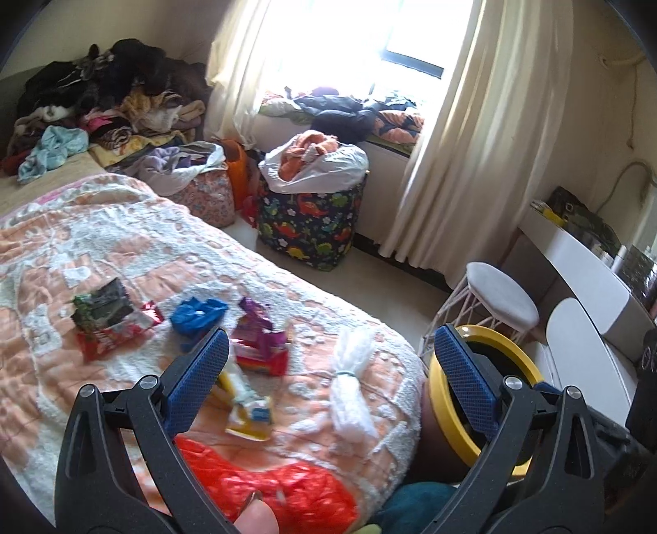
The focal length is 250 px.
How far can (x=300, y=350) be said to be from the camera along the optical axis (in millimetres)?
279

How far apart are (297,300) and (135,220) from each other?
345 millimetres

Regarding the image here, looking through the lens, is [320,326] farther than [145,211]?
No

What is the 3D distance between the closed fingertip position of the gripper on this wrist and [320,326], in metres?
0.196

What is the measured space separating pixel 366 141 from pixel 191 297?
1.294m

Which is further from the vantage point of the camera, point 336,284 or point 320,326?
point 336,284

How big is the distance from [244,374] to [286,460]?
9.6 centimetres

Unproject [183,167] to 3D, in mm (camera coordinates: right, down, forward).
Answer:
(-698, -452, 1015)

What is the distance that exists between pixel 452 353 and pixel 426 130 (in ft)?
4.008

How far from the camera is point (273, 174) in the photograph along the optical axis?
3.357 feet

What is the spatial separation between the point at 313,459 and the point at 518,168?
52.25 inches

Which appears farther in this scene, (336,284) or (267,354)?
(336,284)

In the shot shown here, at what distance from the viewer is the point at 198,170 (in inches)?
42.11

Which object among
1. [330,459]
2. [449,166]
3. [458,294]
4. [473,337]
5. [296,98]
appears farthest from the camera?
[296,98]

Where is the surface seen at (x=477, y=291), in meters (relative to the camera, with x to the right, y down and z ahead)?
(0.478, 0.096, 0.707)

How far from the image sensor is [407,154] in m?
1.224

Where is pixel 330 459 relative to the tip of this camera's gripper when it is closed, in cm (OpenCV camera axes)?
(0.2, 14.3, 4.6)

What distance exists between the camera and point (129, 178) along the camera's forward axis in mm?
478

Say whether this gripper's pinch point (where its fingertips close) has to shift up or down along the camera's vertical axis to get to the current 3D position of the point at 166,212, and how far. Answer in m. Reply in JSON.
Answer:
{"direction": "up", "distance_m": 0.130}

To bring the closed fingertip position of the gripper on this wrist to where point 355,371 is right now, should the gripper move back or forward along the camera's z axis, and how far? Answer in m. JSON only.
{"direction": "forward", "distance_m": 0.116}

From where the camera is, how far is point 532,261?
1.084 meters

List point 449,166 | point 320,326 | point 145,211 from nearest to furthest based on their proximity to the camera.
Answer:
point 320,326
point 145,211
point 449,166

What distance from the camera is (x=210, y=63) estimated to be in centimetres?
122.4

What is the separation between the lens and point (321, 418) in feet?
0.685

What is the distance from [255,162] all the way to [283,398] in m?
1.569

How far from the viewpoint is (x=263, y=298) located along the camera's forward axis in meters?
0.327

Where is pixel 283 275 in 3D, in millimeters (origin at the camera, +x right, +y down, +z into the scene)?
(-70, 21, 387)
